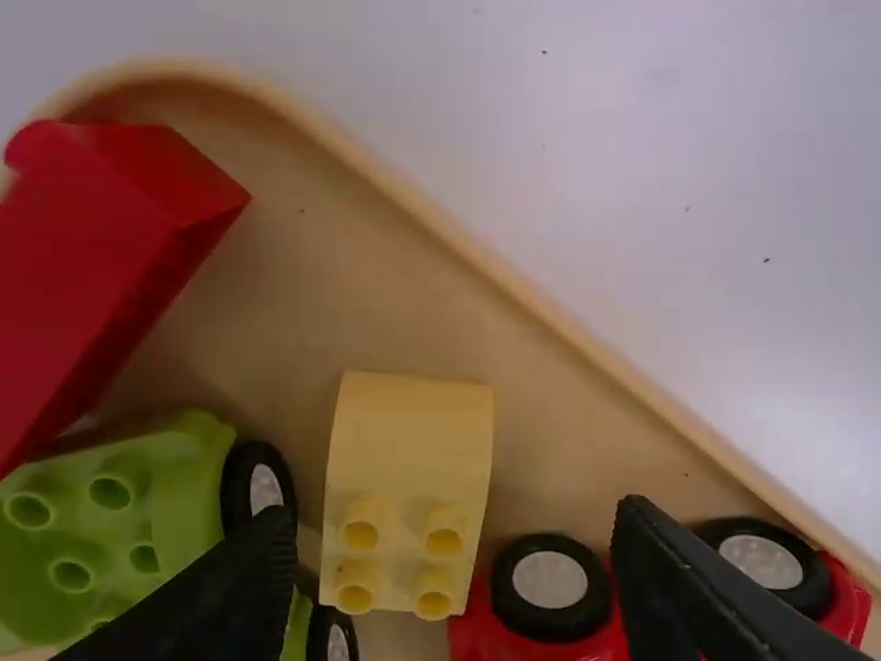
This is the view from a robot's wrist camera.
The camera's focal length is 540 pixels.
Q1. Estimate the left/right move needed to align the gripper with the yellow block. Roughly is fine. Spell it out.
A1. Nine millimetres left

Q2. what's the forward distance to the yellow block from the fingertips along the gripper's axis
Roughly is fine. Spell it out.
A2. Thirteen millimetres

